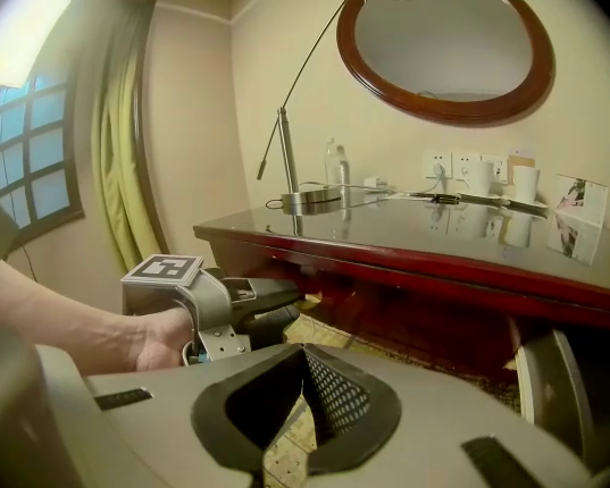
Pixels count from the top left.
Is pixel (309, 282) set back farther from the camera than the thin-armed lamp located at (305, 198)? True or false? false
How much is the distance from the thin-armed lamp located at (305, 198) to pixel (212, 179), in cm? About 75.5 centimetres apart.
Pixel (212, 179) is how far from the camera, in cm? It's about 91.2 centimetres away.
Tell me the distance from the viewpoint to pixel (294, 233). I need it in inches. That's 7.5 inches.
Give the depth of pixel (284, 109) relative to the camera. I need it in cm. I'd estimate 42.3 centimetres.
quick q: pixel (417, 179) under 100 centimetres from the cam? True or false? true
